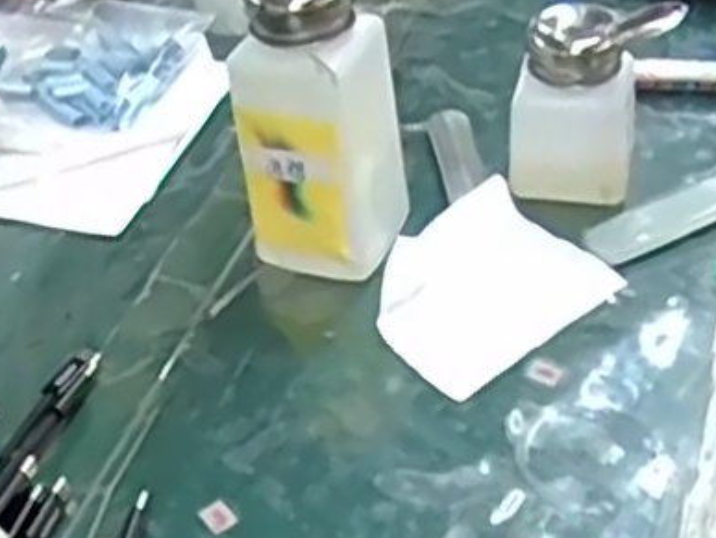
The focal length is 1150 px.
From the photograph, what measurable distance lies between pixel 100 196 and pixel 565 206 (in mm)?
217

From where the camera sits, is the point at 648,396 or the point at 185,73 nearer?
the point at 648,396

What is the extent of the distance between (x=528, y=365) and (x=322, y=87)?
129mm

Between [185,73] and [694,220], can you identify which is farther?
[185,73]

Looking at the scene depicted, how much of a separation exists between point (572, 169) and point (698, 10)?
0.199 meters

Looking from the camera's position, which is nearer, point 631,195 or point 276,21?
point 276,21

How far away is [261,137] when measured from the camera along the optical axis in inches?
17.68

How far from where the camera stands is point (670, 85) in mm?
570

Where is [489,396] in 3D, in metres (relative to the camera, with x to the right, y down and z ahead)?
(0.049, 0.047, 0.422)

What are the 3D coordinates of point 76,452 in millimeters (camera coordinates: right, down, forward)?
(-102, 67, 428)

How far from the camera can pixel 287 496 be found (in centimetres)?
40.2

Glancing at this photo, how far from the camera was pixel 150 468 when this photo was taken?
419mm

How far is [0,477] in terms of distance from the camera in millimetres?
409

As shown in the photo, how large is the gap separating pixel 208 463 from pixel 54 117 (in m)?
0.255

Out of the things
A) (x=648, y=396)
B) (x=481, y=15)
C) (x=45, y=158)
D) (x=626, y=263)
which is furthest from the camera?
(x=481, y=15)

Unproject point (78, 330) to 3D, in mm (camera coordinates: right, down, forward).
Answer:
(-114, 25, 484)

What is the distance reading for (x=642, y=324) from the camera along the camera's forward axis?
444 mm

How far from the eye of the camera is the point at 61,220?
21.35 inches

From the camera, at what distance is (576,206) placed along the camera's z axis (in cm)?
50.3

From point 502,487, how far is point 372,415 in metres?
0.058

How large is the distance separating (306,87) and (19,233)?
0.184m

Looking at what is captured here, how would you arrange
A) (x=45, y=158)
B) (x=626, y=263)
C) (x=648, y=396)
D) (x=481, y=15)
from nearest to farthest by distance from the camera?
(x=648, y=396)
(x=626, y=263)
(x=45, y=158)
(x=481, y=15)

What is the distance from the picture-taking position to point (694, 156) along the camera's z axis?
52.8cm
